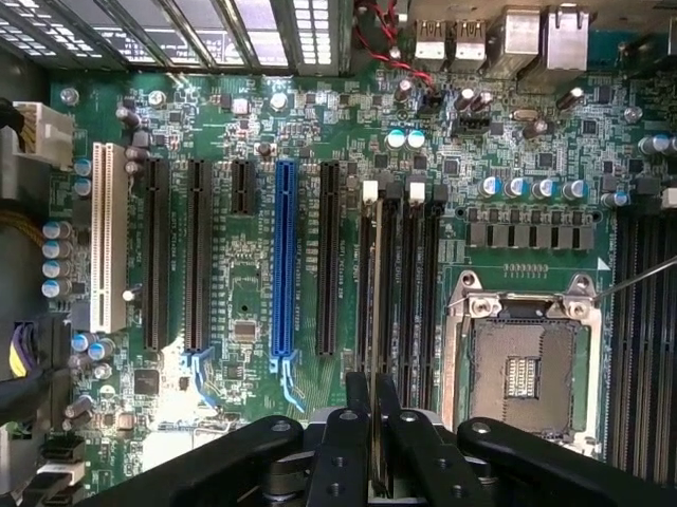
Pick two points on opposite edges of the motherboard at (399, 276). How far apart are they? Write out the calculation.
True size ≈ 26.6 cm
Edges: (53, 283), (612, 273)
Size in the image = √((612 - 53)² + (283 - 273)²) = 559 px
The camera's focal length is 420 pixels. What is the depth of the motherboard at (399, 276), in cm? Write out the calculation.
Depth = focal length × true size / size in the image = 420 × 26.6 / 559 = 20.0 cm
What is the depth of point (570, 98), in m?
0.190
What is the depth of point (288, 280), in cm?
19.2
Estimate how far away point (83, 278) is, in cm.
20.0
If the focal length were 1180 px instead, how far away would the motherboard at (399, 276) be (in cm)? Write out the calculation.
Depth = focal length × true size / size in the image = 1180 × 26.6 / 559 = 56.2 cm
